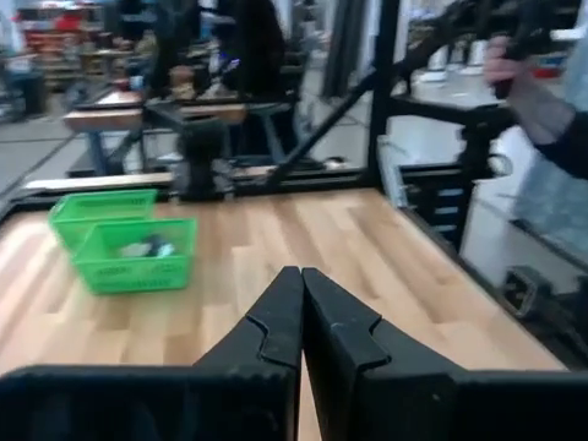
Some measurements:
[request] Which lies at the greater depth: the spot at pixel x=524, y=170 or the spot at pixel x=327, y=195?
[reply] The spot at pixel x=524, y=170
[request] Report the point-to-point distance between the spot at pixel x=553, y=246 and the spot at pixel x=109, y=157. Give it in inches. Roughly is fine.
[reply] 101 inches
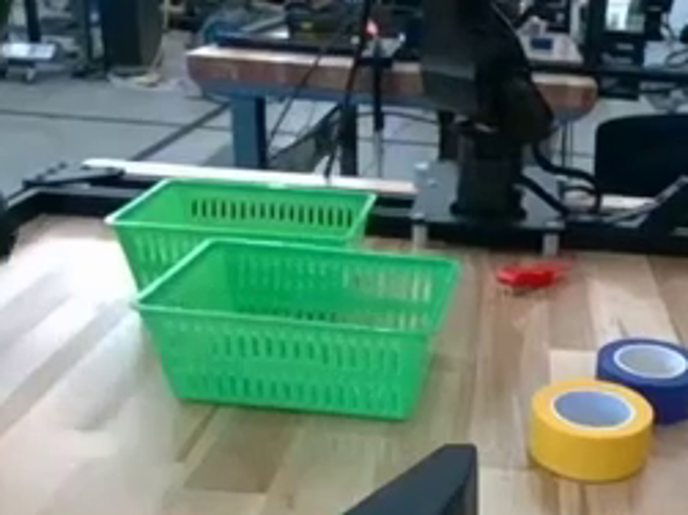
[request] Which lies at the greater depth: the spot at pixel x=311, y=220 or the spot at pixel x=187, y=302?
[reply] The spot at pixel x=311, y=220
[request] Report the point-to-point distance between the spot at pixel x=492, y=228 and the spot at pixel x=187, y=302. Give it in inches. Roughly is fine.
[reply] 12 inches
